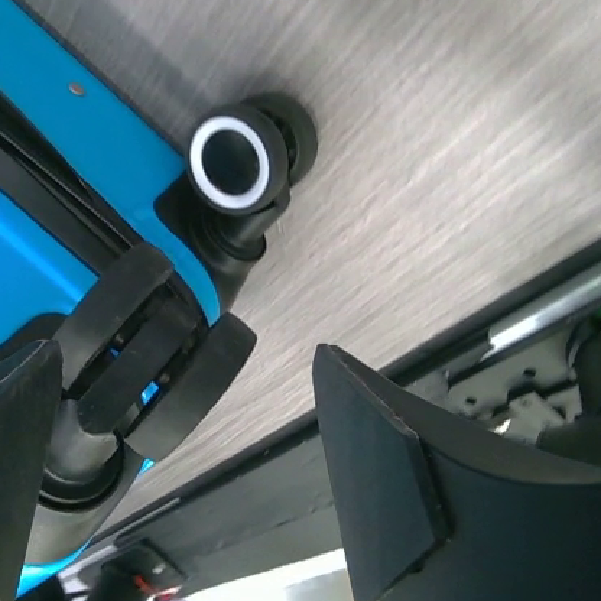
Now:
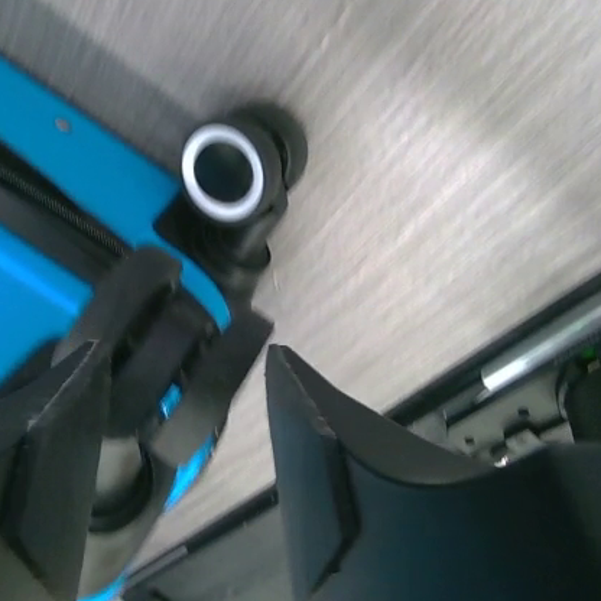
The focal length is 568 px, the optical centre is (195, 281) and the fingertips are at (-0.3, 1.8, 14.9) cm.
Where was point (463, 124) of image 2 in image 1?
[487, 54]
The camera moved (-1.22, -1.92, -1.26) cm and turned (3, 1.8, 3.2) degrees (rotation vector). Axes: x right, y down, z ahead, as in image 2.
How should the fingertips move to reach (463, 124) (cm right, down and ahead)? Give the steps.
Match in image 1: (487, 54)
Lens distortion: small
With the camera's turn undone = (487, 54) rotated by (-3, -1.8, -3.2) degrees = (448, 76)
Parallax in y = 76 − 124 = -48 px
Pixels from centre = 76 − 281 = -205 px
Depth = (focal length × move down − pixels from centre × move ahead) / parallax = (568 × (-1.92) − (-205) × (-1.26)) / (-48) = (-1090.56 − 258.3) / (-48) = -1348.86 / (-48) = 28.1 cm
Right of the camera = (x − centre x) × depth / focal length = (463 − 195) × 28.1 / 568 = 13.3 cm
Down from the camera = (y − centre y) × depth / focal length = (124 − 281) × 28.1 / 568 = -7.8 cm
From the fingertips = (right, down, depth) − fingertips = (13.3, -7.8, 28.1) − (-0.3, 1.8, 14.9) = (13.6, -9.6, 13.2) cm
Would closing now pinch that exact spot? no
